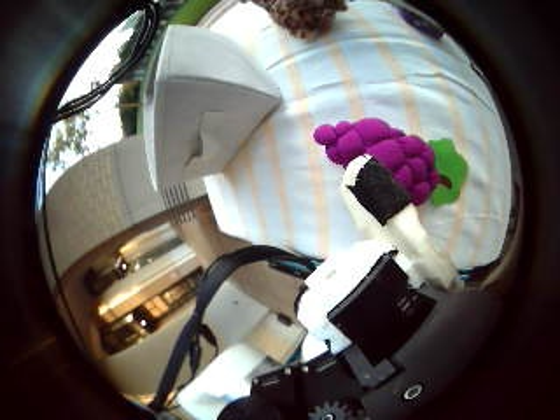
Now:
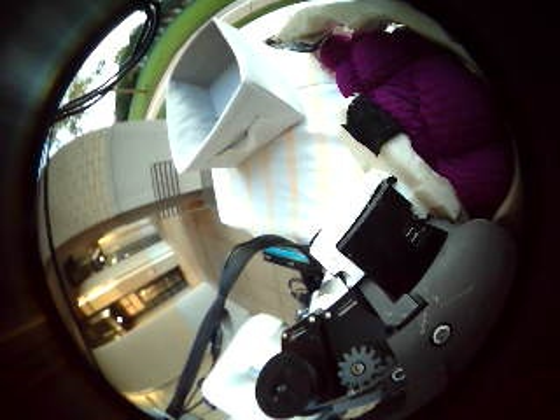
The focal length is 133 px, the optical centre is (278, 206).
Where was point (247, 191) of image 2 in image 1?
[235, 200]
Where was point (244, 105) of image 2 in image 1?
[174, 106]
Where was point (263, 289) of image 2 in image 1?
[281, 287]
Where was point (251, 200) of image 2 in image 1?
[241, 208]
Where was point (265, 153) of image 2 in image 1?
[245, 153]
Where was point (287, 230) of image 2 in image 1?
[281, 240]
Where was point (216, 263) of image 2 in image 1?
hidden
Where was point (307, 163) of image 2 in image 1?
[292, 159]
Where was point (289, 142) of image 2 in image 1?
[269, 135]
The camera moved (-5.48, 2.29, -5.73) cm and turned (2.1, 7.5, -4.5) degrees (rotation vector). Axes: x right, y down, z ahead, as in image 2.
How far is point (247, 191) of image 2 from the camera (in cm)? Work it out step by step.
In image 1: (235, 200)
Lens distortion: small
Corrected for the turn = (235, 200) rotated by (-2.1, -7.5, 4.5) degrees = (215, 200)
Disparity in x = 215 - 247 = -32 px
Pixels from centre = 215 - 278 = -63 px
Depth = (focal length · move right - pixels from centre · move ahead) / disparity = (133 · (-5.48) - (-63) · (-5.73)) / (-32) = (-728.84 - 360.99) / (-32) = -1089.83 / (-32) = 34.1 cm
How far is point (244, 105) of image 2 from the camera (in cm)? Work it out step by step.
In image 1: (174, 106)
Lens distortion: too large to triangulate
Depth ≈ 12.6 cm
